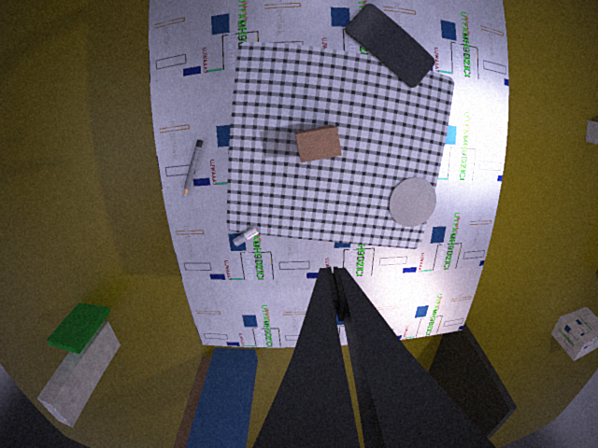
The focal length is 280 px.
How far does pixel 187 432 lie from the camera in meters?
1.028

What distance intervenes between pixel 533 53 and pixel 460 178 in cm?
120.4

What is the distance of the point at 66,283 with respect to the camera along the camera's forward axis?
1360mm

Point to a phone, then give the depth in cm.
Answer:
(391, 45), 37.4 cm

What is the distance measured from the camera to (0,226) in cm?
120.9

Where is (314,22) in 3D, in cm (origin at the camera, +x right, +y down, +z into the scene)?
(2.5, -32.2, 37.0)

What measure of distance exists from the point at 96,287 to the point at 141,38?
4.524 feet

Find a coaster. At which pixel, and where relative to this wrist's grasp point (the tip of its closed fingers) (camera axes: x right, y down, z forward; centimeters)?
[412, 202], offset (19.0, -6.6, 34.6)

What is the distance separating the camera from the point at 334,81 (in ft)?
1.340

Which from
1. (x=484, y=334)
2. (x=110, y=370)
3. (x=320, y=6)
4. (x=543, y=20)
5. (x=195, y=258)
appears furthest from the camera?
(x=110, y=370)

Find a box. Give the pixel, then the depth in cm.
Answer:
[318,143], 38.7 cm

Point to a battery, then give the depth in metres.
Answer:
[246,236], 0.496 metres

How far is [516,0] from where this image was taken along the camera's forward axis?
75.6 cm

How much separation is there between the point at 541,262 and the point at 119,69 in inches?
99.27

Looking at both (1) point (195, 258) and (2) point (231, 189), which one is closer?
(2) point (231, 189)

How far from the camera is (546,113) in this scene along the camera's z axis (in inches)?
38.16

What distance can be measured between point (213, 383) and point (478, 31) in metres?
1.674

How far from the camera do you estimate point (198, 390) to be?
1281 mm

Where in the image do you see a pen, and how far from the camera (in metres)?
(192,166), 0.451 metres

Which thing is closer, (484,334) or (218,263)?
(218,263)

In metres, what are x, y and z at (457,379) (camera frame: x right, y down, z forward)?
(0.882, 0.867, 1.230)

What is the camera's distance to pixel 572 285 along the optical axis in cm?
139.7
